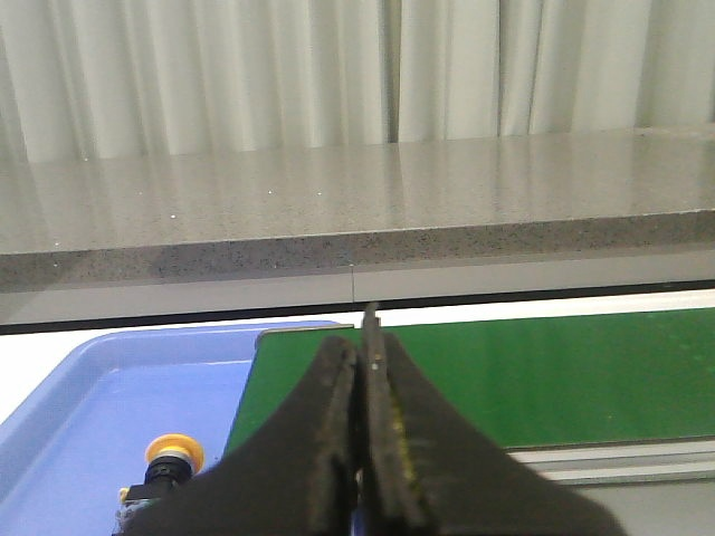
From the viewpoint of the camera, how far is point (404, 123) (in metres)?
1.130

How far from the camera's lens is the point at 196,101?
110.2 centimetres

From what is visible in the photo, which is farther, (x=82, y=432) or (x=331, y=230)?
(x=331, y=230)

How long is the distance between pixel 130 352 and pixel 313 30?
2.432ft

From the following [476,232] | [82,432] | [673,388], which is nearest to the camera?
[673,388]

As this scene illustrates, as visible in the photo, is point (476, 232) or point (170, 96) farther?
point (170, 96)

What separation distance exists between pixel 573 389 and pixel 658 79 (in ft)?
3.287

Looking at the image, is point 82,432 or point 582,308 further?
point 582,308

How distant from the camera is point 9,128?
110.3cm

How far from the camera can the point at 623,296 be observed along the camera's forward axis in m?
0.635

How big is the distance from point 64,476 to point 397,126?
899 mm

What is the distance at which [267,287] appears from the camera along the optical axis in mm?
622

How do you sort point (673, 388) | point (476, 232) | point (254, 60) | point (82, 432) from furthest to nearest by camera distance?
point (254, 60)
point (476, 232)
point (82, 432)
point (673, 388)

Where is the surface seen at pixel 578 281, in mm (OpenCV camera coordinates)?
(252, 44, 631)

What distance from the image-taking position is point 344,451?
8.0cm

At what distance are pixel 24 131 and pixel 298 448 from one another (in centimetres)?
125.2

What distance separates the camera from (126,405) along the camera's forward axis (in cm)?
47.4

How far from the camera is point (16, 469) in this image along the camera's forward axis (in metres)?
0.393

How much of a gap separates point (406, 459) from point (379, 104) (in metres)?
1.086

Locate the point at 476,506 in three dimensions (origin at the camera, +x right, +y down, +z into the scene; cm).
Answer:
(1.3, 2.9, 6.0)

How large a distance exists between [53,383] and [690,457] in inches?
18.30

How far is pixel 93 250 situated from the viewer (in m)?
0.594

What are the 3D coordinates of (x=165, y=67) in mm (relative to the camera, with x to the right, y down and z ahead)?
(-376, -343, 1077)
